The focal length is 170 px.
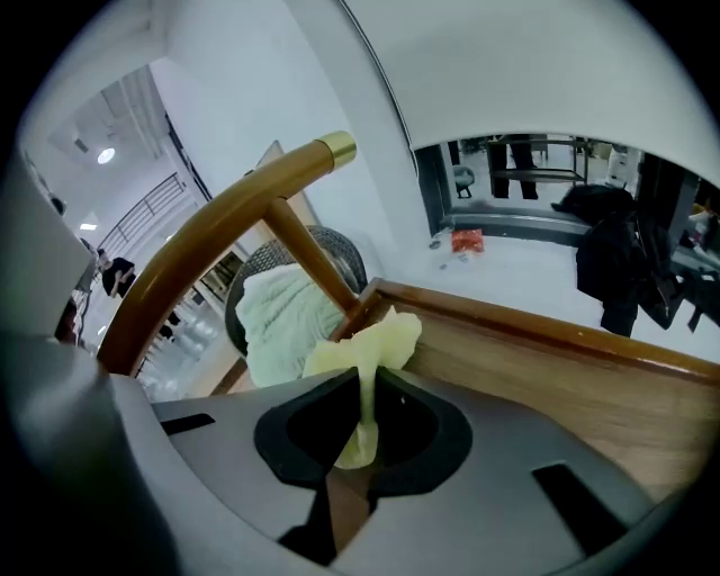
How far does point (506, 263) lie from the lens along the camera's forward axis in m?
0.450

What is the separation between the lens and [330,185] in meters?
0.493

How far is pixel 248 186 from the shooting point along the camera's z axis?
0.249ft

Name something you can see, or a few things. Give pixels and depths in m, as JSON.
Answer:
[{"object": "cloth", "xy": [377, 344], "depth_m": 0.112}]

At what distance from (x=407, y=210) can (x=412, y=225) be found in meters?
0.056

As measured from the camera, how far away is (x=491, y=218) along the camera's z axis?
567mm

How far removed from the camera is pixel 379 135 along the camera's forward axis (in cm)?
37.2

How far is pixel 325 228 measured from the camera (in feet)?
1.932

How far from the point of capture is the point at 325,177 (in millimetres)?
479

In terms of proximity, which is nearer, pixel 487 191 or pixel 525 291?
pixel 525 291

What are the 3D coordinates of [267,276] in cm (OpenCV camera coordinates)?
(-37.7, -3.7, 58.5)

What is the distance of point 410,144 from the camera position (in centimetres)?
44.3

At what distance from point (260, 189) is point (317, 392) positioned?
11.3 centimetres

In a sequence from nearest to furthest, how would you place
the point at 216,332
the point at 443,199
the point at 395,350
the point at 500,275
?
the point at 395,350 < the point at 500,275 < the point at 443,199 < the point at 216,332

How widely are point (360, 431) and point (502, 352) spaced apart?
0.348 feet

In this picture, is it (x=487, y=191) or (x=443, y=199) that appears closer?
(x=443, y=199)

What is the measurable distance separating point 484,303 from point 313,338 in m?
0.350

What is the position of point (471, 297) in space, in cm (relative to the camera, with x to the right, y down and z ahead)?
(29.5, 3.3, 43.8)
